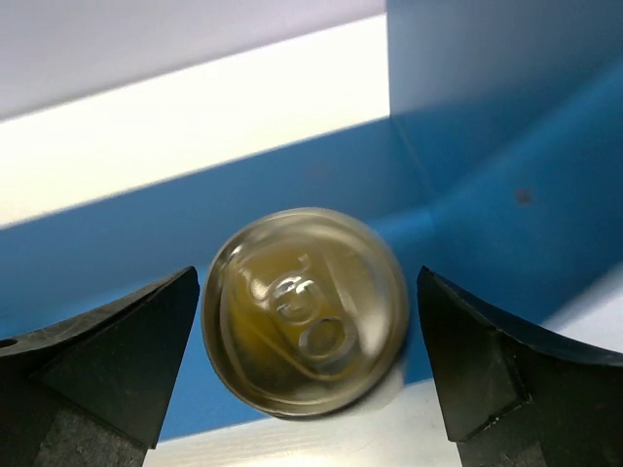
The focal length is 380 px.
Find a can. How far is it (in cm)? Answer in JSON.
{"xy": [306, 305], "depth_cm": 10.2}
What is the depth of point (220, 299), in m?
0.111
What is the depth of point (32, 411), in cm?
6.6
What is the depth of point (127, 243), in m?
0.316
